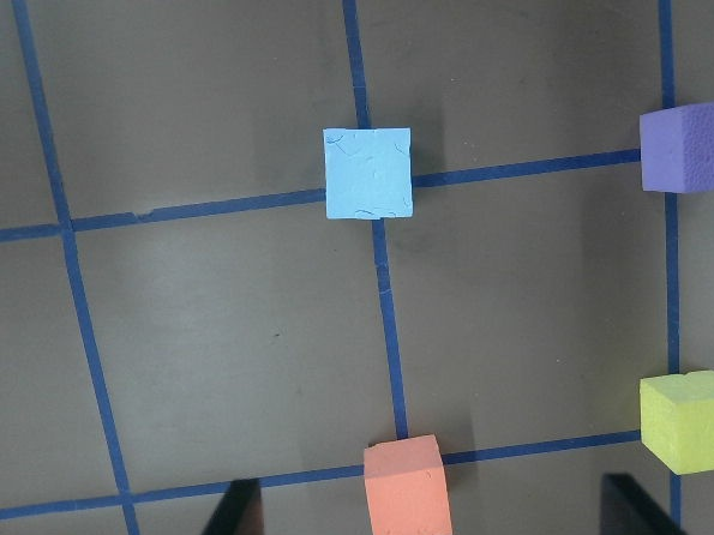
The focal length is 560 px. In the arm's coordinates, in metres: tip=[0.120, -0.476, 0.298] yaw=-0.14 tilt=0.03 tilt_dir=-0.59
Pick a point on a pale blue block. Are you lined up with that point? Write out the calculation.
Pale blue block: at (366, 161)
Spot straight below the gripper: (392, 313)
Offset right in the image ≈ -0.017 m
Offset up in the image ≈ 0.117 m
Image right, in the arm's axes = (cos(yaw), sin(yaw)) = (cos(-0.14), sin(-0.14)) = (0.990, -0.140)
Image up, in the arm's axes = (-sin(yaw), cos(yaw)) = (0.140, 0.990)
Move = offset right × image right + offset up × image up = -0.017 × (0.990, -0.140) + 0.117 × (0.140, 0.990) = (0.000, 0.118) m
Target = tip + move = (0.120, -0.476) + (0.000, 0.118) = (0.120, -0.358) m
Length of the move = √(0.000² + 0.118²) = 0.118 m
Lined up (within 0.02 m)? 0.118 ≥ 0.02, so no
